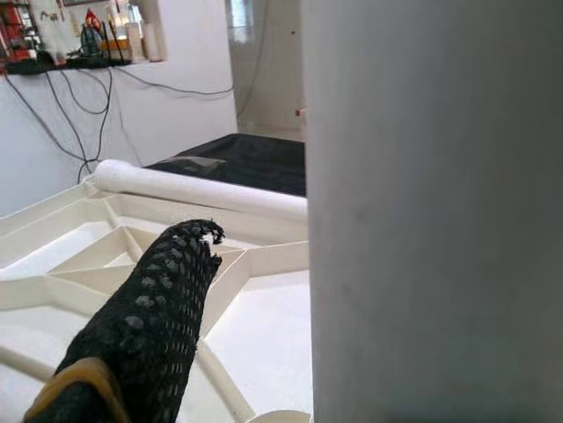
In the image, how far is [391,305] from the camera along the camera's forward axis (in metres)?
0.04

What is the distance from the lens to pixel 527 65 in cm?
3.0

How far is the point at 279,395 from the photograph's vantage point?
228mm

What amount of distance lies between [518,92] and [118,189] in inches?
19.45

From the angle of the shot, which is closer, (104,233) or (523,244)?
(523,244)

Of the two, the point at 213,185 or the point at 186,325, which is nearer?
the point at 186,325

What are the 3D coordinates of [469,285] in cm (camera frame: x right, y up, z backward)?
(2.0, -0.8, -3.7)

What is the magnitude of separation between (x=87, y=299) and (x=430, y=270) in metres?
0.33

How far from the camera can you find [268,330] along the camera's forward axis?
0.924 ft

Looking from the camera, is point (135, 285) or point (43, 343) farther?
point (43, 343)

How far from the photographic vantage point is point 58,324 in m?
0.29

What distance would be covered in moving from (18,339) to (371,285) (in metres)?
0.34

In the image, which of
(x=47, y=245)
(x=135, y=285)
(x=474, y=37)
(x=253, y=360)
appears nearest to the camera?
(x=474, y=37)

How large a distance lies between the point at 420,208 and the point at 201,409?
0.23 m

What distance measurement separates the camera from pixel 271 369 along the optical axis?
9.73 inches

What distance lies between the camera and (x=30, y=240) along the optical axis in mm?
416

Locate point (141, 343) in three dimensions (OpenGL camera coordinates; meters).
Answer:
(-0.024, -0.023, -0.062)

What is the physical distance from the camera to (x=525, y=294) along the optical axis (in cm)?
3.8

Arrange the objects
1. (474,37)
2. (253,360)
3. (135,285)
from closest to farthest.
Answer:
(474,37), (135,285), (253,360)

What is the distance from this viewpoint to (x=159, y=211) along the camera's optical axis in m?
0.43

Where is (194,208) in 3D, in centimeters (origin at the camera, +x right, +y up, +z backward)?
(-9.8, -0.1, -41.1)
